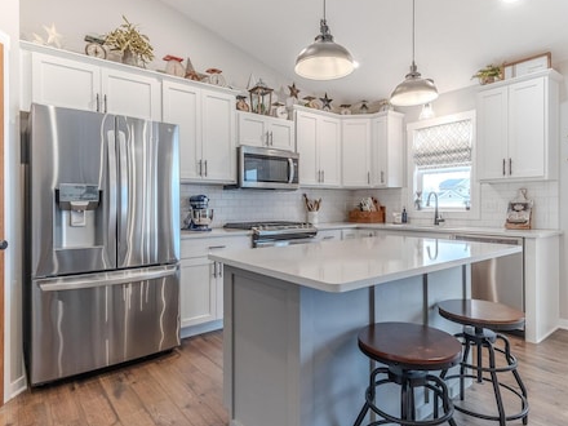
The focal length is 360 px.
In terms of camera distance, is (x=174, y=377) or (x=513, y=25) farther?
(x=513, y=25)

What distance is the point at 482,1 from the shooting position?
9.54 feet

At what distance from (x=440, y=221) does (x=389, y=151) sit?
110cm

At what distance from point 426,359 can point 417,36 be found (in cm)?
329

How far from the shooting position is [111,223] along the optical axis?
104 inches

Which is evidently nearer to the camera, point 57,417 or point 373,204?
point 57,417

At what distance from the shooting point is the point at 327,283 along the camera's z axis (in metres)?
1.18

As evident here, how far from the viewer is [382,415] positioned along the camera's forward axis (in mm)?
1339

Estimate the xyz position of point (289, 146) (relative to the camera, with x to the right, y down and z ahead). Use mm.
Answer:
(82, -798, 4363)

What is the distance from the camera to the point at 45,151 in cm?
243

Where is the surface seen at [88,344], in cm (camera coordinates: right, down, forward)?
(-133, 90, 256)

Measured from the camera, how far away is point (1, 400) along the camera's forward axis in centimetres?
223

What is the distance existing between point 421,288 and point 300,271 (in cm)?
98

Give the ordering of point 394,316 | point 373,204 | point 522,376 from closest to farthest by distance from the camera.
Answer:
point 394,316
point 522,376
point 373,204

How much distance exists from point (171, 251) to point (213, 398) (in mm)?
1172

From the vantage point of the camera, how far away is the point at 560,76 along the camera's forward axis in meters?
3.24

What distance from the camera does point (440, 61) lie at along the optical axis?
3.78 metres

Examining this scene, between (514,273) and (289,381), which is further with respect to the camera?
(514,273)

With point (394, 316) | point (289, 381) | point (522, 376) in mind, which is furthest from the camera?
point (522, 376)

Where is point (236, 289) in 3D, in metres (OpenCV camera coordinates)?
(-0.23, 0.38, 1.82)

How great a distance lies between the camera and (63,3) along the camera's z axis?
11.1 feet

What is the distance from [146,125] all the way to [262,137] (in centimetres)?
155

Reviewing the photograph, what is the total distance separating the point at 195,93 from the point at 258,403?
2908 mm
